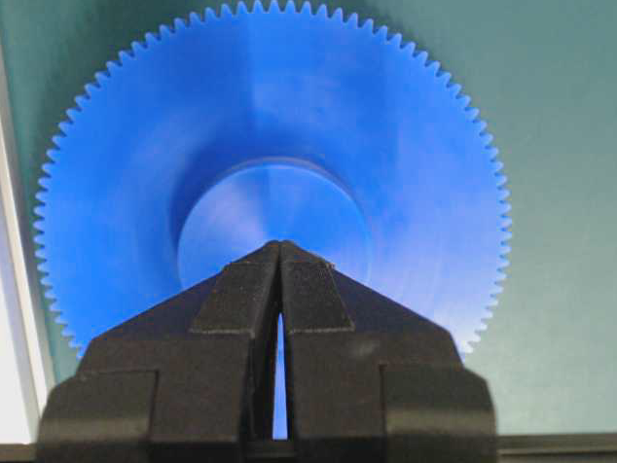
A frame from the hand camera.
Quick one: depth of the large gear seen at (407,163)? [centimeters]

Close to 20.5 cm.

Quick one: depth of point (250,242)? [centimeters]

Close to 20.0 cm.

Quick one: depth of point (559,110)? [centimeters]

Close to 21.4 cm.

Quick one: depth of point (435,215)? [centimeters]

Close to 21.0 cm.

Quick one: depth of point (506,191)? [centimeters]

Close to 21.0 cm.

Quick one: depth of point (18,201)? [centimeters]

Close to 20.7 cm.

